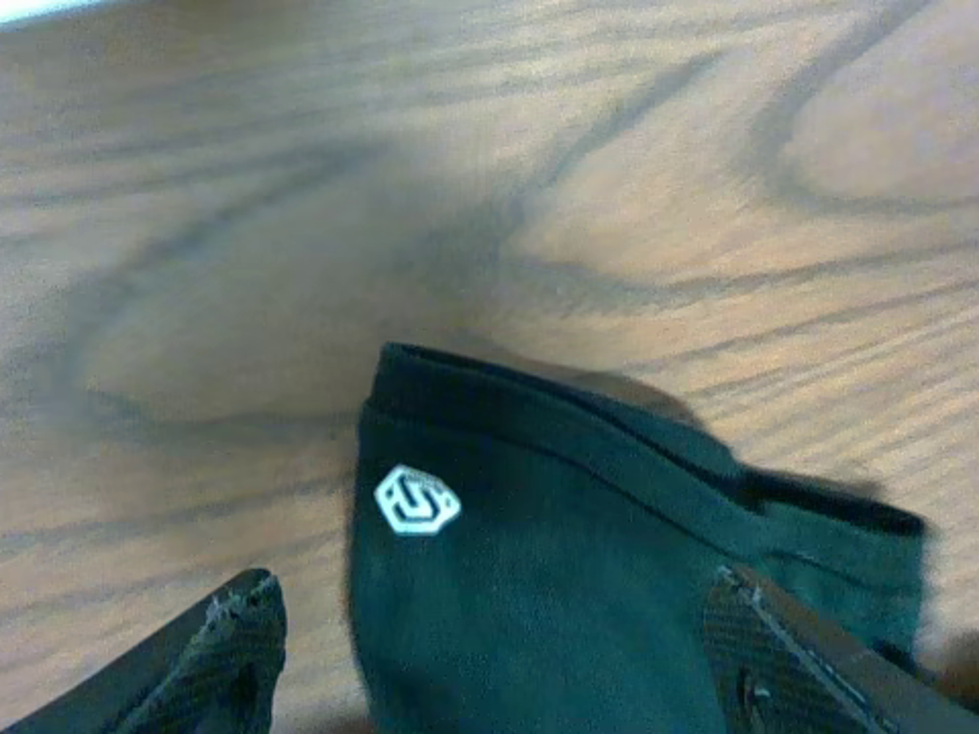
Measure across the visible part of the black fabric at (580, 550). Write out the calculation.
Physical size ≈ 14.8 cm
Endpoints: (354, 535), (919, 573)
Apparent size = √((919 − 354)² + (573 − 535)²) = 566 px
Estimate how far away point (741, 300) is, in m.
0.18
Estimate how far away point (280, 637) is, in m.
0.10
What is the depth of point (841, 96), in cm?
20.2
